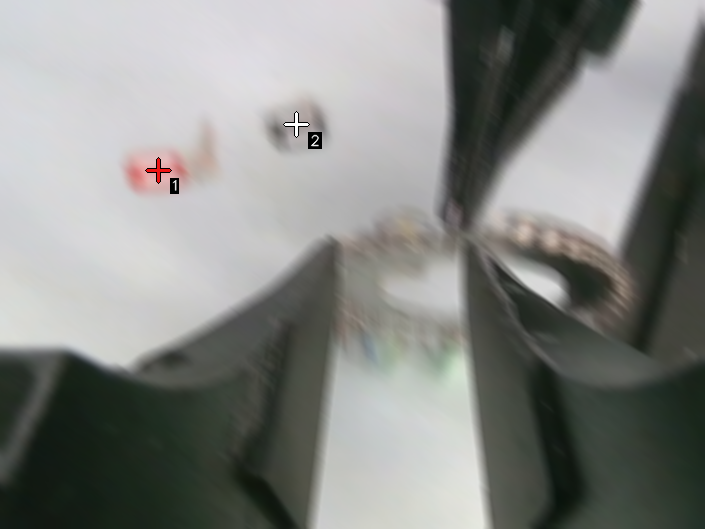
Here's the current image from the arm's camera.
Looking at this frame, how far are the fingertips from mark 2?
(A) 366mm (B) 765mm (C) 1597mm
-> A
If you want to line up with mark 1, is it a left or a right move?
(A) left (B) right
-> A
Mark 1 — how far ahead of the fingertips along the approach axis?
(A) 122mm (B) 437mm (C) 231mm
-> C
